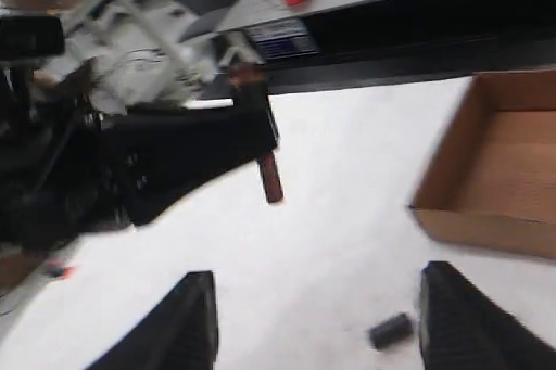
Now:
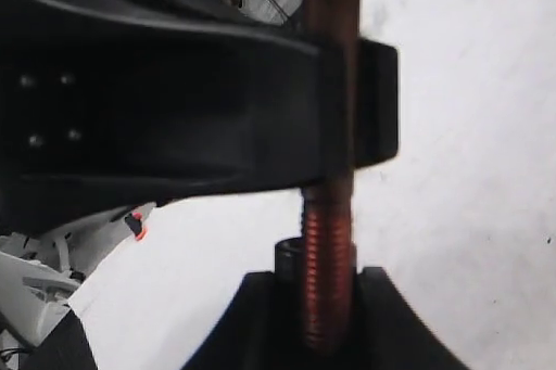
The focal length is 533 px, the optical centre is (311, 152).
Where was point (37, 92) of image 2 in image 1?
moved
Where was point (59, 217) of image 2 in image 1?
on the gripper
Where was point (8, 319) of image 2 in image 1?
out of view
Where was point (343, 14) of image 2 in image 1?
moved
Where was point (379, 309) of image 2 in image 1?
on the gripper
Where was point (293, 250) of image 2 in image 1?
on the gripper
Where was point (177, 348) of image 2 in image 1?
out of view
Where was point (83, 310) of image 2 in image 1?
out of view
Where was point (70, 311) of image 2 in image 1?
out of view
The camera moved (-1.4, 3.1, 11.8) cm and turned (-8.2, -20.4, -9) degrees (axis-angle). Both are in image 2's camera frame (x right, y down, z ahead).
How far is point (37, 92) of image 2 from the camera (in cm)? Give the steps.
Same point in image 1: it moved, so can't triangulate
Depth ≈ 11.3 cm
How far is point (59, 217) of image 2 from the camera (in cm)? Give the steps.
Same point in image 1: it moves with the camera, so can't triangulate
Depth ≈ 11.8 cm
